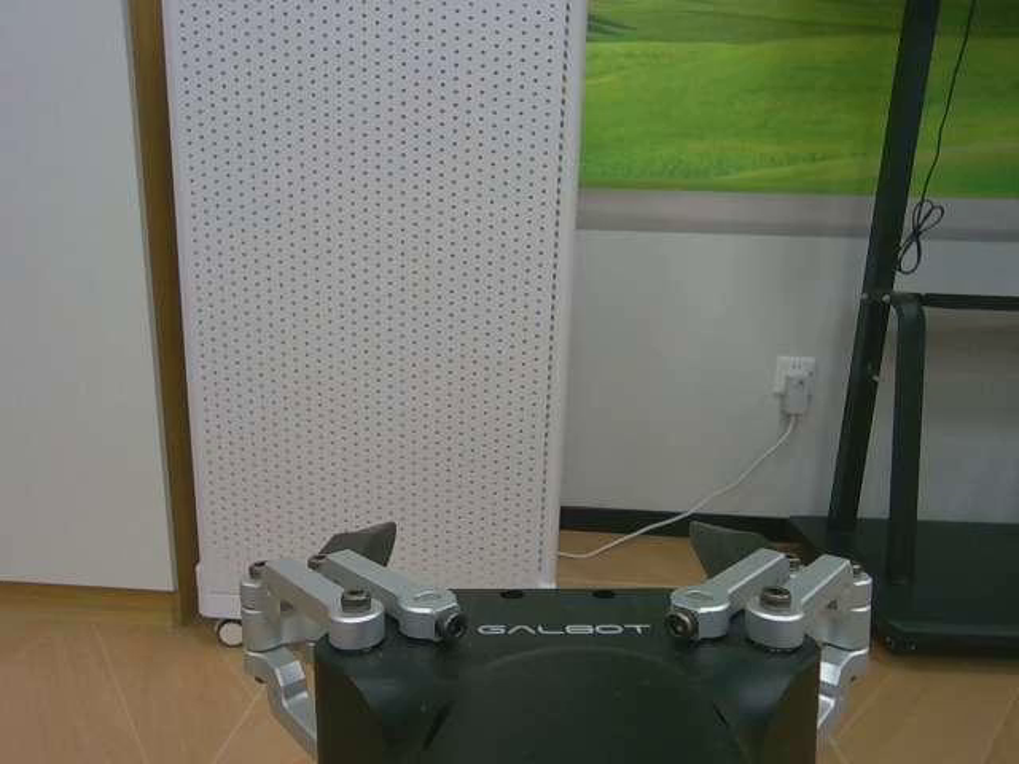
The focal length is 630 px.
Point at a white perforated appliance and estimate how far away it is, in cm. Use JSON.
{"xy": [374, 285], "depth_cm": 85.4}
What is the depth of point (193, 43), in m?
0.805
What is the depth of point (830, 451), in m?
1.386
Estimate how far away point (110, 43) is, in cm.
83.4
